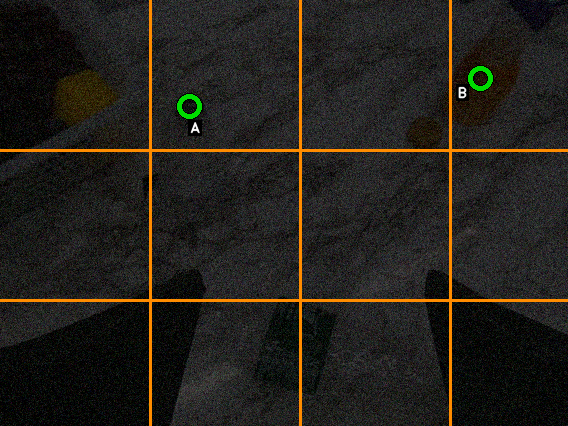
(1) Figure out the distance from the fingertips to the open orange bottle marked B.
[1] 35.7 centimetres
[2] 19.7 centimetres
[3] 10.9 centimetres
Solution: 1
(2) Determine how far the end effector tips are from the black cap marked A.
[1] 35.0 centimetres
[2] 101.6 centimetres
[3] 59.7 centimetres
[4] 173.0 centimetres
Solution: 1
